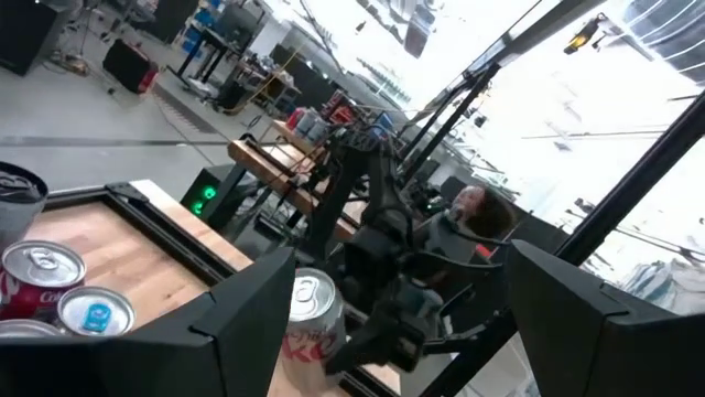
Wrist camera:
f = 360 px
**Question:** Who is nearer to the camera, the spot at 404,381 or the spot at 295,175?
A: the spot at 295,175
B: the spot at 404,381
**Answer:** B

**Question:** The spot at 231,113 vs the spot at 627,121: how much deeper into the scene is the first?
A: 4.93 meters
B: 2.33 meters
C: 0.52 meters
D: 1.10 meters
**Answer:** B

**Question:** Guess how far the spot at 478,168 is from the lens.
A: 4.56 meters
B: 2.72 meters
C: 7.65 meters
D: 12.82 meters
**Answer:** A

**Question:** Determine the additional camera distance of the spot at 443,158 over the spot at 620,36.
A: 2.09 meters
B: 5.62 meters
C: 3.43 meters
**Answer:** A

